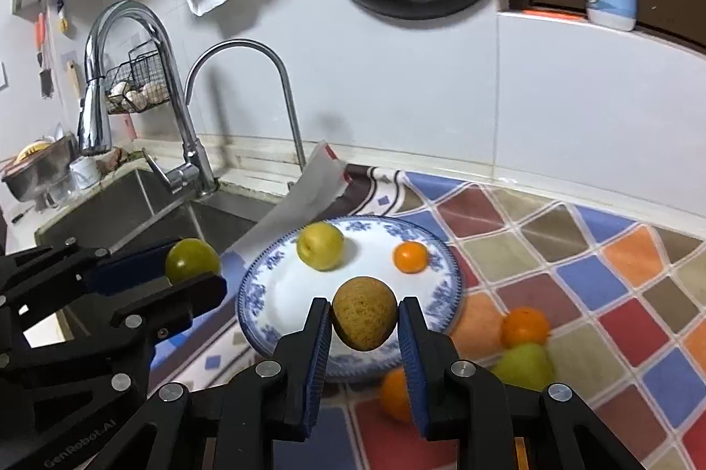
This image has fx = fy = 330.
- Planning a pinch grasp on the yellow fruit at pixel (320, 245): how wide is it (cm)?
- Roughly 5.0cm
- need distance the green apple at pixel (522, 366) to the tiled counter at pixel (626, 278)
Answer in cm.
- Roughly 20.5cm
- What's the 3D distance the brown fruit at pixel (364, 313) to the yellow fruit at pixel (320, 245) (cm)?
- Roughly 21.2cm
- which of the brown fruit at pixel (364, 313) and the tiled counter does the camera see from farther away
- The tiled counter
